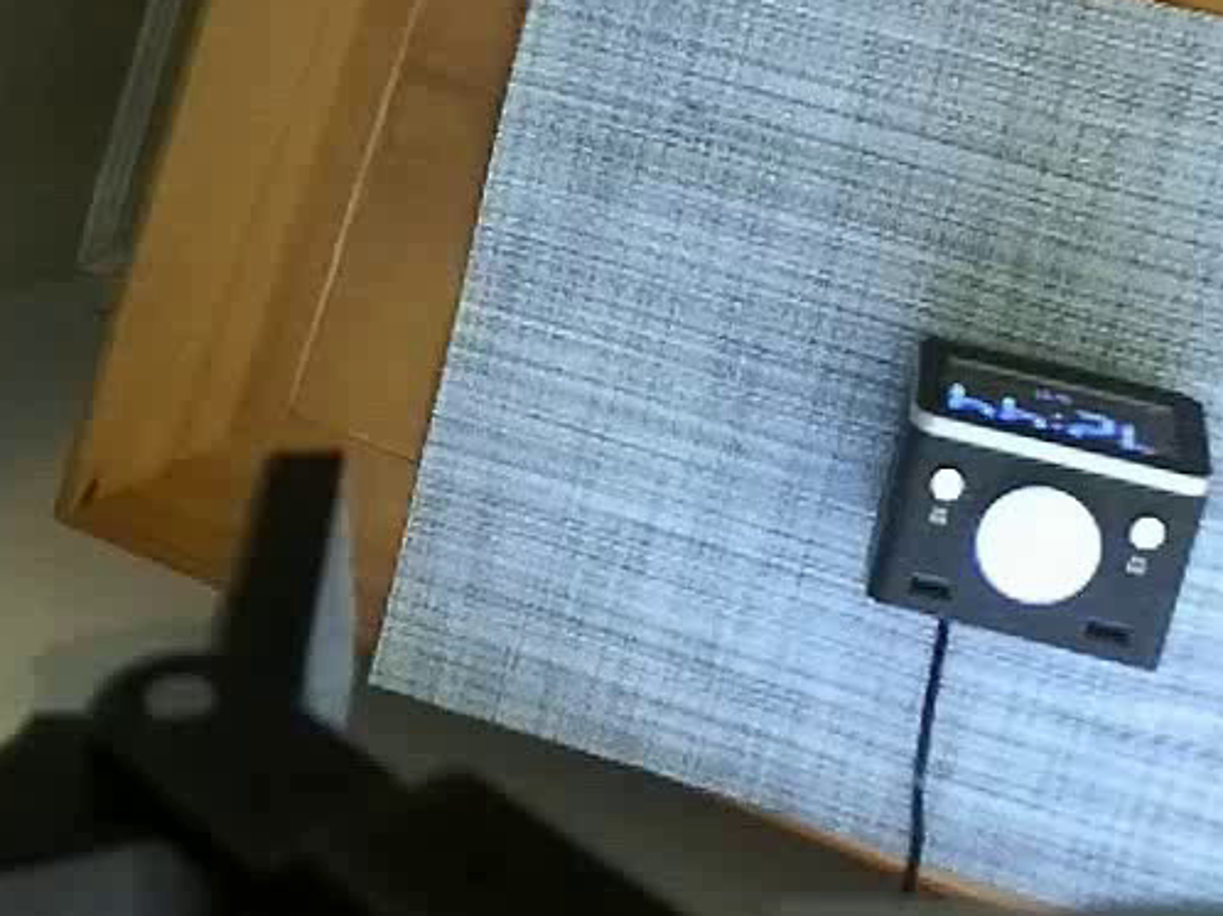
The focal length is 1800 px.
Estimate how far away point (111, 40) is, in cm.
119.1
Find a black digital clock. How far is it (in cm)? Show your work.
Position in the image: (1047, 502)
Opposite edges: (895, 464), (1191, 537)
Apparent size = sqrt((1191 - 895)^2 + (537 - 464)^2) = 305 px
Actual size: about 9.5 cm
Distance from the camera = focal length * actual size / apparent size = 1800 * 9.5 / 305 = 56.1 cm
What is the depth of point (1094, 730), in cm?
66.1
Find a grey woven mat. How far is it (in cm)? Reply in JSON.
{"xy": [733, 209], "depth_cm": 65.9}
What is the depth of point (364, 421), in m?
0.71
